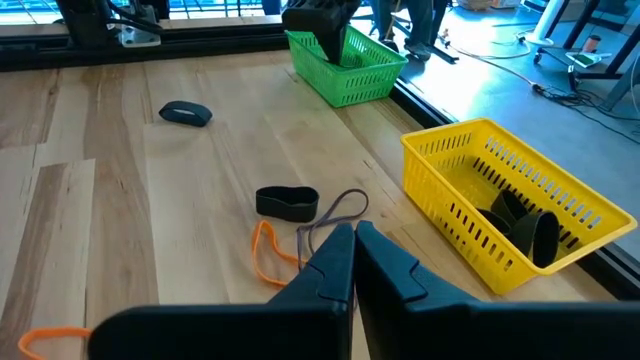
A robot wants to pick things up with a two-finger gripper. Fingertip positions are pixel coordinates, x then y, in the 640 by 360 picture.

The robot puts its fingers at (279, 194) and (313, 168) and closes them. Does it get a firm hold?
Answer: No

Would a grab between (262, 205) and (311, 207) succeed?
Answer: No

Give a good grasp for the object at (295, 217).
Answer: [[272, 234], [299, 183]]

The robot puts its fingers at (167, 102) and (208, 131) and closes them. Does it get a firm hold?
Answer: No

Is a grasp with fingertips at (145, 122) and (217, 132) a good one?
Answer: No

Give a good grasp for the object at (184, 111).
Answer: [[151, 113], [223, 119]]

